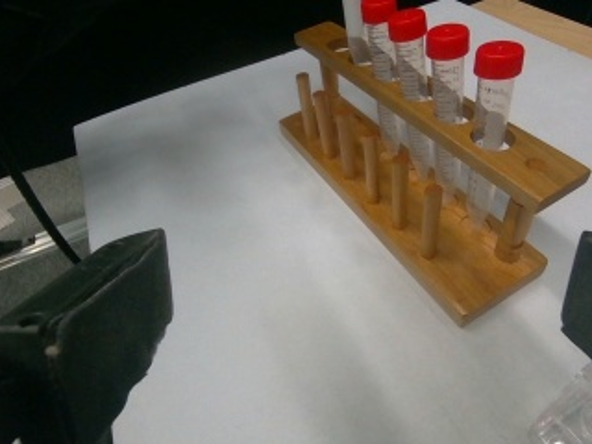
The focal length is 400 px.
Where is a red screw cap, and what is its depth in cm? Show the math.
Pixel: (407, 19)
Edge pixels: (390, 28), (426, 22)
Apparent span = √((426 − 390)² + (28 − 22)²) = 36 px
Actual span ≈ 1.9 cm
Depth = focal length × actual span ÷ apparent span = 400 × 1.9 ÷ 36 = 21.1 cm
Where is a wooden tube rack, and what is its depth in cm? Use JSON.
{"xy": [470, 263], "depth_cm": 24.5}
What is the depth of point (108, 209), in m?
0.338
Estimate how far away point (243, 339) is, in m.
0.244
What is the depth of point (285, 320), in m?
0.250
